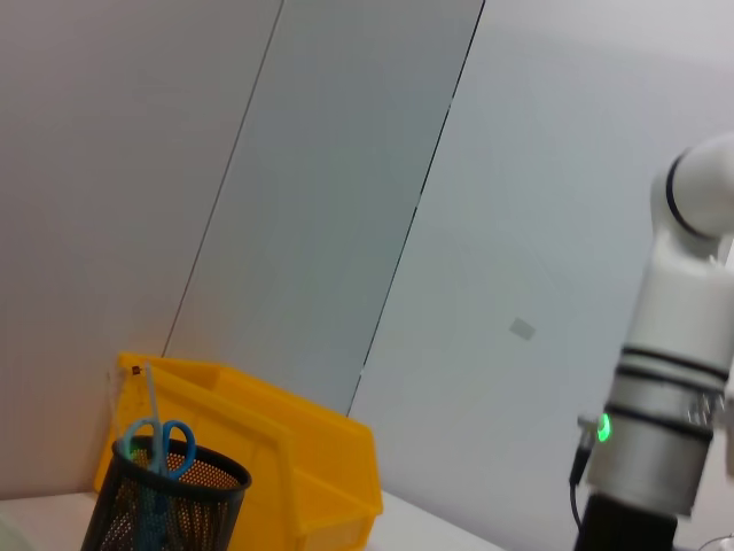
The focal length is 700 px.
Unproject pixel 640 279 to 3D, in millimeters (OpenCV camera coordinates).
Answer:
(348, 1, 872)

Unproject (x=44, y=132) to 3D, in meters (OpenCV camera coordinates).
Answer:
(-0.220, -0.102, 0.491)

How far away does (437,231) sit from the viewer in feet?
3.25

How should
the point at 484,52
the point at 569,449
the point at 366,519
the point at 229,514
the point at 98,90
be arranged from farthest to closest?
the point at 484,52, the point at 569,449, the point at 366,519, the point at 98,90, the point at 229,514

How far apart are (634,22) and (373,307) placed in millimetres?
508

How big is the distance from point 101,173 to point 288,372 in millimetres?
372

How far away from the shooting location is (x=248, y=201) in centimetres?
68.9

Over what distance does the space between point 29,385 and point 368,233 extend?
1.581ft

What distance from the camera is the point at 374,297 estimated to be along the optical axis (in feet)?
3.21

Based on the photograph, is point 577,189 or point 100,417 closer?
point 100,417

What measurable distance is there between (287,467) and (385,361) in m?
0.49

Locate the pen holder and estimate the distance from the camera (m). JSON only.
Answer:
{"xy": [162, 499], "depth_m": 0.372}

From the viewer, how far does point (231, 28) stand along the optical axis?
2.008ft

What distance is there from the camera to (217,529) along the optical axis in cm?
39.2

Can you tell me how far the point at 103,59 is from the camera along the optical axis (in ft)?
1.69

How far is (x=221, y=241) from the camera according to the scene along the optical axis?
672mm

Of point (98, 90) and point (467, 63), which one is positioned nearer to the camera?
point (98, 90)

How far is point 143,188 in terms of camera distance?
1.889 ft
